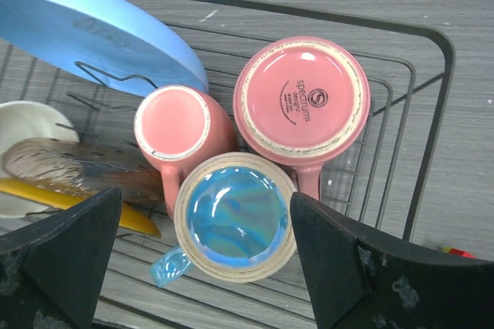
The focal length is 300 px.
Operator: To get to the dish rack @ x=198, y=303 in this view, which way must the salmon mug @ x=301, y=90 slide, left or right?
Robot: left
Operator: Does the salmon mug @ x=301, y=90 measure more than 56 mm in width? (yes/no)
Robot: yes
Operator: The dish rack @ x=198, y=303 stays where it is. Does the light blue plate @ x=101, y=33 need to be moved left or right to reach it?
Robot: right
Operator: For the salmon mug @ x=301, y=90 to reach the blue mug @ x=230, y=214, which vertical direction in the image does it need to move?
Robot: down
Operator: If the blue mug @ x=230, y=214 were pushed to the dish rack @ x=198, y=303, would it move closer to the viewer or farther from the viewer?
Robot: farther
Operator: From the blue mug @ x=230, y=214 to the light blue plate @ x=101, y=33: what is the 3D move in camera-relative left/right, up/down and forward/back? Report lengths in mm.
Robot: left 110 mm, then up 149 mm, then forward 68 mm
